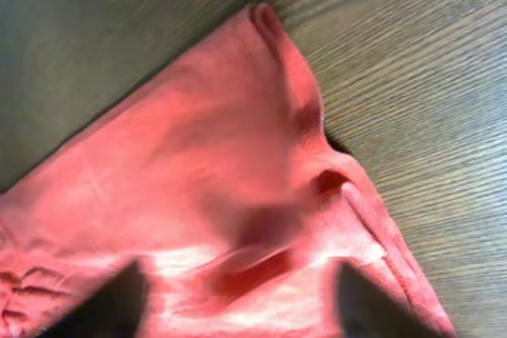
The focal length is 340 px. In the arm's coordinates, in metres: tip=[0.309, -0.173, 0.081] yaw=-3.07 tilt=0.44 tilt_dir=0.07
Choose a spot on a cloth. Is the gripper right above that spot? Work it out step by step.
Cloth: pixel (203, 186)
Spot straight below the gripper: (314, 152)
Error right in the picture ≈ -0.068 m
Error up in the picture ≈ -0.039 m
Picture right, in the arm's axes = (cos(yaw), sin(yaw)) = (cos(-3.07), sin(-3.07)) = (-0.997, -0.072)
Picture up, in the arm's axes = (-sin(yaw), cos(yaw)) = (0.072, -0.997)
Move = error right × picture right + error up × picture up = -0.068 × (-0.997, -0.072) + (-0.039) × (0.072, -0.997) = (0.065, 0.044) m
Target = tip + move = (0.309, -0.173) + (0.065, 0.044) = (0.374, -0.129) m
Length of the move = √(0.065² + 0.044²) = 0.078 m
Lined up (within 0.02 m)? 0.078 ≥ 0.02, so no
